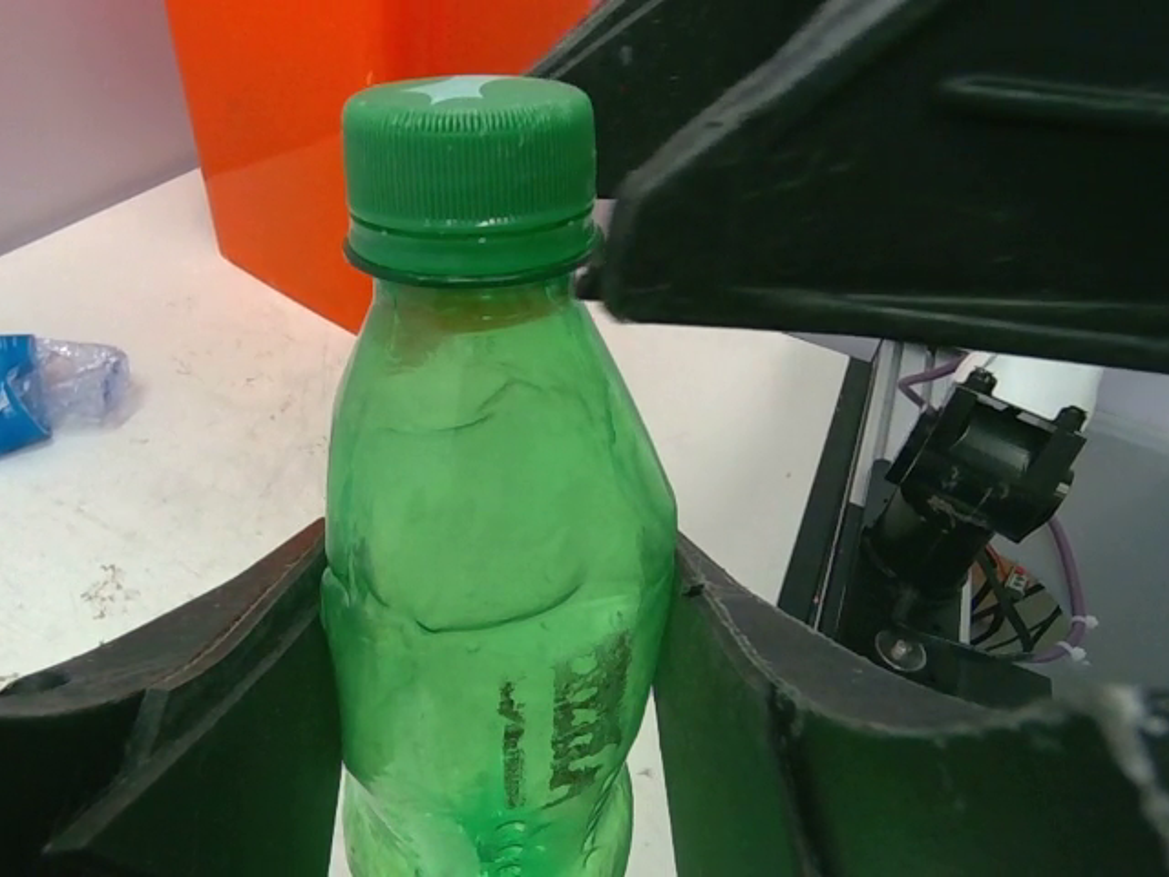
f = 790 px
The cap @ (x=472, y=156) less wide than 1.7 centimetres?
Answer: no
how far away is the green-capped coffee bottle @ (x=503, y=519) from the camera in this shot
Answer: around 9.5 centimetres
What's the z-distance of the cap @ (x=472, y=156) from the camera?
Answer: around 8.0 centimetres
